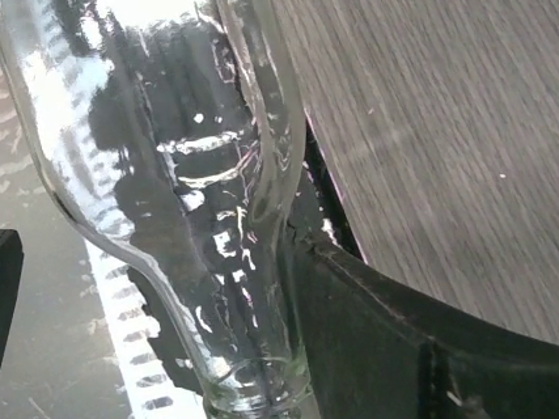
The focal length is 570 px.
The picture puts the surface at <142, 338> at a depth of 276 millimeters.
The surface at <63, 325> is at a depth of 294 millimeters.
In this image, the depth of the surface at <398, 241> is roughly 236 millimeters.
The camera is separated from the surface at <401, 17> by 234 millimeters.
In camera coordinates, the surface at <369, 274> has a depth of 117 millimeters.
